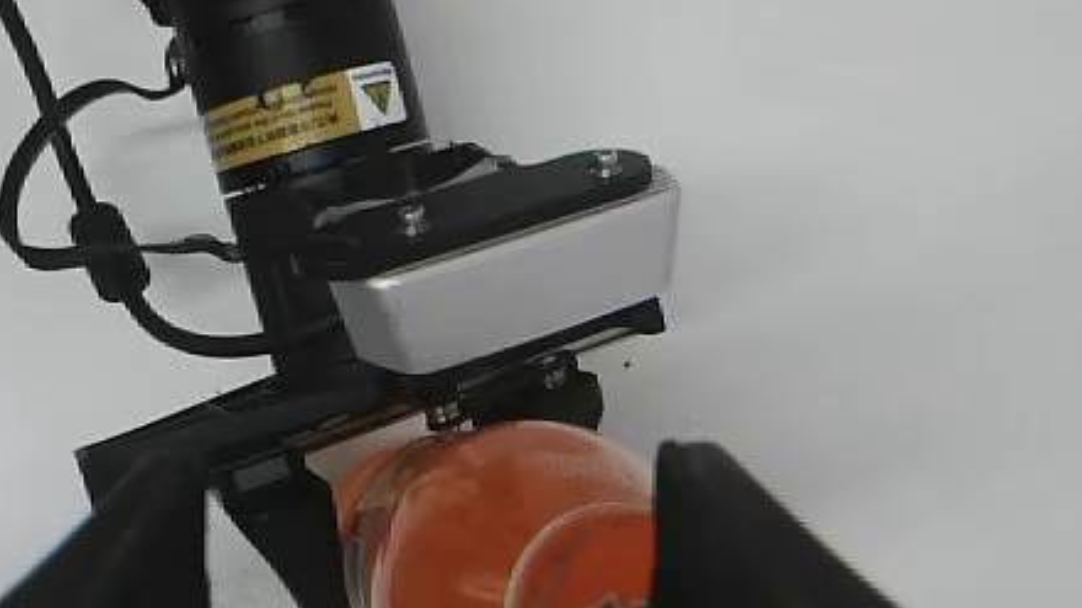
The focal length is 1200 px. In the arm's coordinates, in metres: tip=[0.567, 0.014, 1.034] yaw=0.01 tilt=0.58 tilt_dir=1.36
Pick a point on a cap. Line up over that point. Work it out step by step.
Cap: at (584, 601)
Spot straight below the gripper: (339, 505)
Error right in the image ≈ 0.022 m
Error up in the image ≈ -0.008 m
Image right, in the arm's axes = (cos(yaw), sin(yaw)) = (cos(0.01), sin(0.01)) = (1.000, 0.010)
Image up, in the arm's axes = (-sin(yaw), cos(yaw)) = (-0.010, 1.000)
Move = error right × image right + error up × image up = 0.022 × (1.000, 0.010) + (-0.008) × (-0.010, 1.000) = (0.022, -0.008) m
New position = tip + move = (0.567, 0.014) + (0.022, -0.008) = (0.589, 0.006) m
Distance to move = √(0.022² + (-0.008)²) = 0.023 m
Lined up already (within 0.02 m)? 0.023 ≥ 0.02, so no
